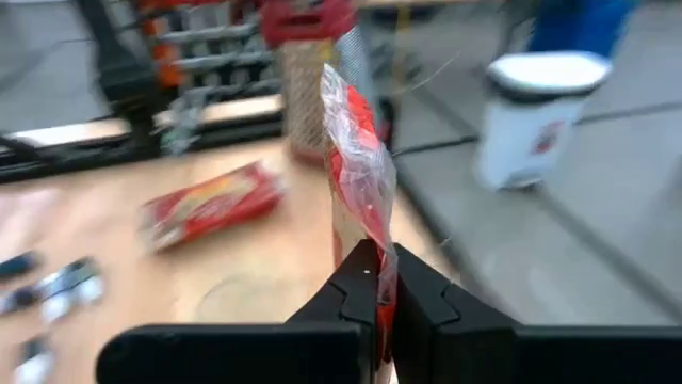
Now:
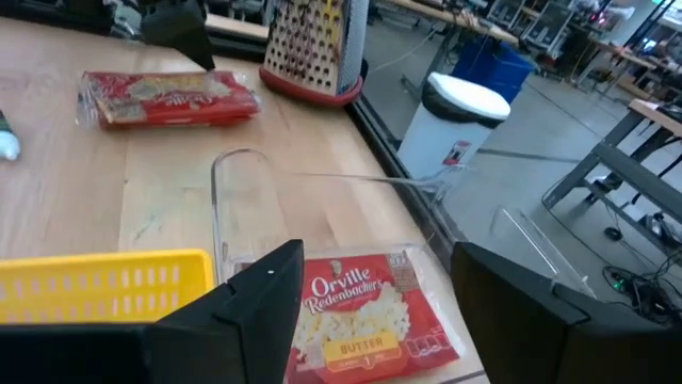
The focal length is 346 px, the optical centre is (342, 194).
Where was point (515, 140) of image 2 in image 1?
[628, 95]
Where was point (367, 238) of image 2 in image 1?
hidden
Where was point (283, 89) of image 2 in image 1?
[310, 160]
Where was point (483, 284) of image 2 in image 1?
on the gripper
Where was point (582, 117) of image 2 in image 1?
out of view
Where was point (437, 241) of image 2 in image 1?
hidden
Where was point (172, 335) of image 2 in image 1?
on the gripper
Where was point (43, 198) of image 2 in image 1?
[116, 331]
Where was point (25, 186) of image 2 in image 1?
[104, 322]
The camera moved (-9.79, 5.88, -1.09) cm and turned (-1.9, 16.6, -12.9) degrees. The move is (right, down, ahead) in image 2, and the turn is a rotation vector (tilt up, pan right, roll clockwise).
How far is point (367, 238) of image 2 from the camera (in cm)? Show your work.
Same point in image 1: hidden, so can't triangulate
Depth by eye ≈ 36.2 cm
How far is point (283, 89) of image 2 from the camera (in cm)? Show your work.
Same point in image 1: (310, 160)
Lens distortion: small
Without the rotation = (310, 160) rotated by (1.9, -16.6, 12.9) degrees = (214, 127)
Parallax in x = 214 - 283 = -69 px
Pixels from centre = 214 - 342 = -128 px
Depth = (focal length · move right - pixels from centre · move ahead) / parallax = (346 · (-9.79) - (-128) · (-1.09)) / (-69) = (-3387.34 - 139.52) / (-69) = -3526.86 / (-69) = 51.1 cm
